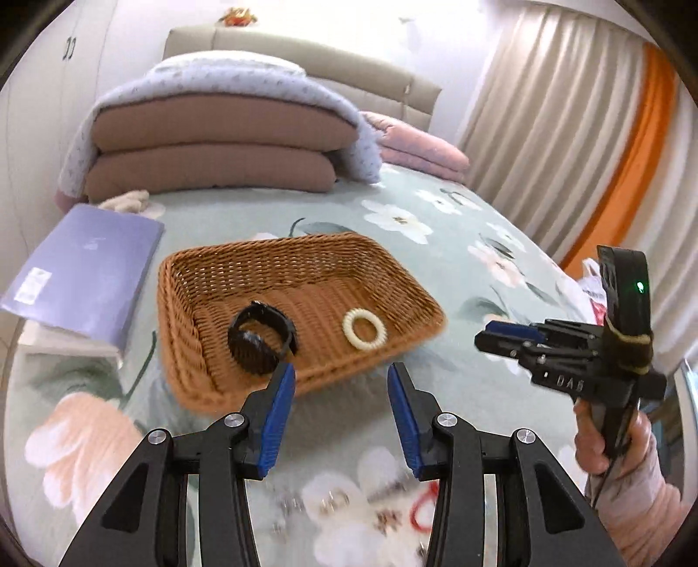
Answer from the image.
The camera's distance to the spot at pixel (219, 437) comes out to 0.068 metres.
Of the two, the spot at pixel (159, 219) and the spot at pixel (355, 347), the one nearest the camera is the spot at pixel (355, 347).
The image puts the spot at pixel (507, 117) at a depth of 1.440 metres.
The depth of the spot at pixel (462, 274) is 0.534 metres.
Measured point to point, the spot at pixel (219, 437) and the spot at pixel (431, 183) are 1.307 metres apart.
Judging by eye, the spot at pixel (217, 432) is 0.070 metres from the camera.
